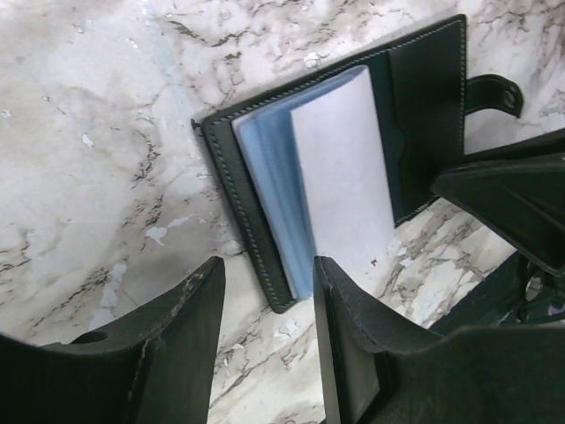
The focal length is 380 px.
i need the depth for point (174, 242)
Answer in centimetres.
Its depth is about 16.1 centimetres.
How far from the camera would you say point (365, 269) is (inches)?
About 9.1 inches.
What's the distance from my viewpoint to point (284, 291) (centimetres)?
That's 19.2 centimetres.
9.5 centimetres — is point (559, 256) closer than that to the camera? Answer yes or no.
no
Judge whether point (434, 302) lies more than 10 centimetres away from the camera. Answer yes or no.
yes
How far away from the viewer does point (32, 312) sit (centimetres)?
13.9 centimetres.
